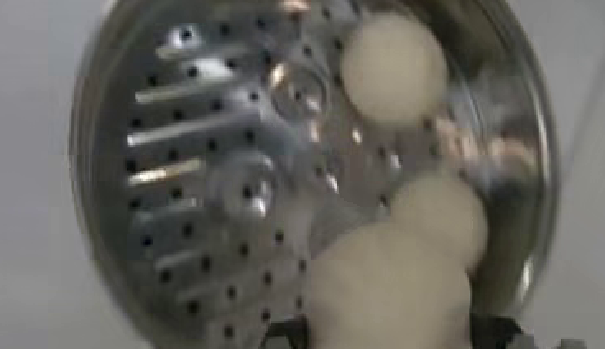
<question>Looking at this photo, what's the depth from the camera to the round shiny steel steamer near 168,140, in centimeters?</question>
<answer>34.3</answer>
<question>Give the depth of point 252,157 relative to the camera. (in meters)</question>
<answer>0.360</answer>
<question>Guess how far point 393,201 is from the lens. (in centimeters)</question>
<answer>38.1</answer>
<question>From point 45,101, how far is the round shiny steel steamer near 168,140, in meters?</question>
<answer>0.177</answer>
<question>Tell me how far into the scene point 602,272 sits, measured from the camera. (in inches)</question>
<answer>20.5</answer>
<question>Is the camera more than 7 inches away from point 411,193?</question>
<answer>Yep</answer>
